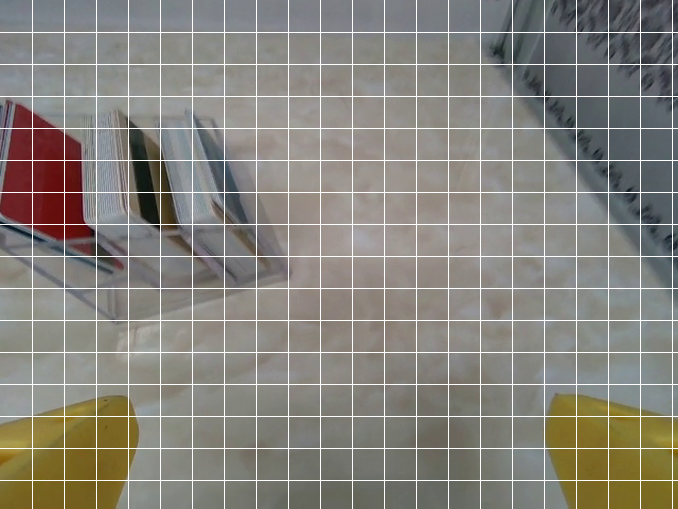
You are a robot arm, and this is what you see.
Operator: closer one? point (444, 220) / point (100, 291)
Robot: Point (100, 291)
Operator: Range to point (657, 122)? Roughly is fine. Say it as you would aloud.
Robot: Three hundred forty-two millimetres
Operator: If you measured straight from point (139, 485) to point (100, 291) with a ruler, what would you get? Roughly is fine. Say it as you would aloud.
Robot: One hundred six millimetres
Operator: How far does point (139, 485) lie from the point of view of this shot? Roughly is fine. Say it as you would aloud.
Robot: One hundred sixty-five millimetres
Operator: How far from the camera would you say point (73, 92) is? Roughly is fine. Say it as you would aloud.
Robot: Three hundred fifty-four millimetres
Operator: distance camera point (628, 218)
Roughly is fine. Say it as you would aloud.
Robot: Three hundred sixty-four millimetres
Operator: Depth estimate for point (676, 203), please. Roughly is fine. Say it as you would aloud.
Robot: Three hundred twenty-seven millimetres
